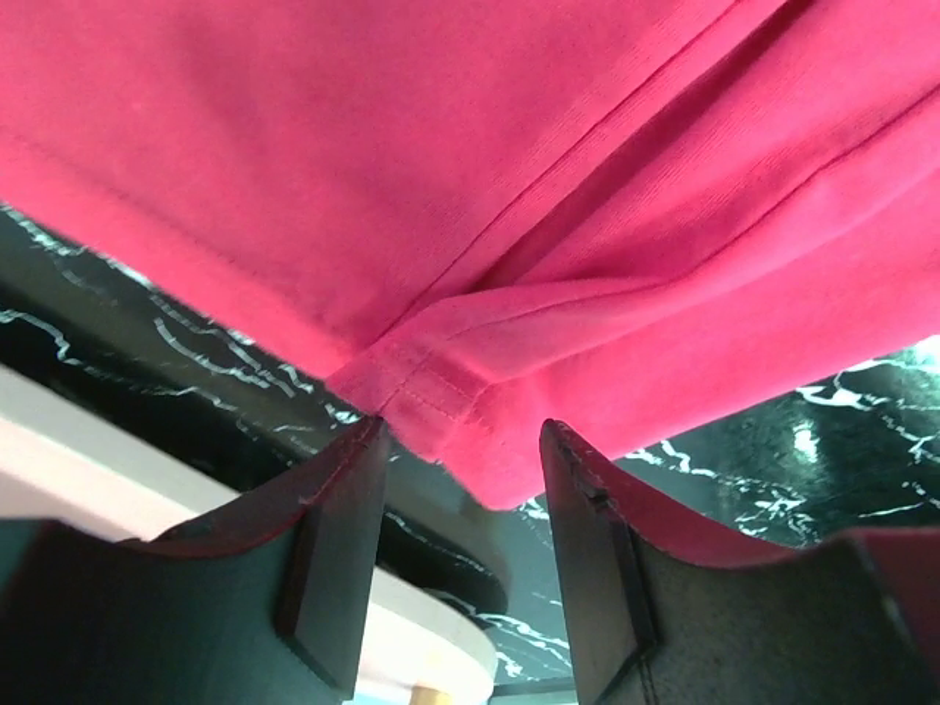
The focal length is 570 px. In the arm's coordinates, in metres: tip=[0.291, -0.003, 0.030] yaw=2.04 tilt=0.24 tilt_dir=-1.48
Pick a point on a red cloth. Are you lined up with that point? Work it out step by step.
Red cloth: pixel (624, 219)
Going straight down, the gripper lands at: (474, 399)
Offset right in the picture ≈ 0.030 m
Offset up in the picture ≈ 0.057 m
Picture right, in the arm's axes = (cos(yaw), sin(yaw)) = (cos(2.04), sin(2.04)) = (-0.452, 0.892)
Picture up, in the arm's axes = (-sin(yaw), cos(yaw)) = (-0.892, -0.452)
Move = offset right × picture right + offset up × picture up = 0.030 × (-0.452, 0.892) + 0.057 × (-0.892, -0.452) = (-0.064, 0.001) m
Target = tip + move = (0.291, -0.003) + (-0.064, 0.001) = (0.227, -0.002) m
Distance to move = √((-0.064)² + 0.001²) = 0.064 m
Lined up (within 0.02 m)? 0.064 ≥ 0.02, so no
